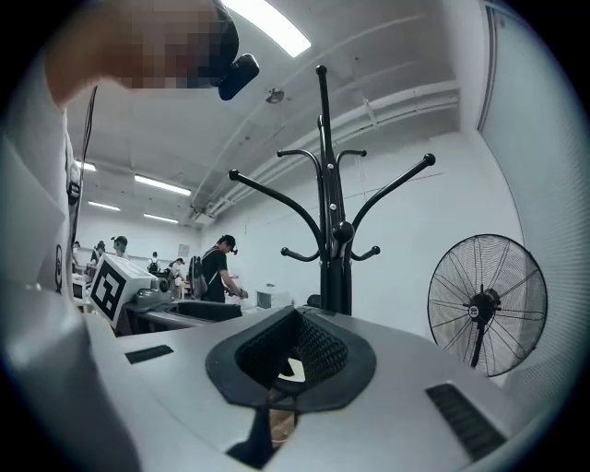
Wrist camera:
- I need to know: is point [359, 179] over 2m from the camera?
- nope
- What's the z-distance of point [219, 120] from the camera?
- about 1.78m
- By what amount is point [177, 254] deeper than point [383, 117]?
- about 3.33m
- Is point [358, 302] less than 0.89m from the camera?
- nope
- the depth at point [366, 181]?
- about 1.45m
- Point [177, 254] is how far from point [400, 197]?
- about 6.47m
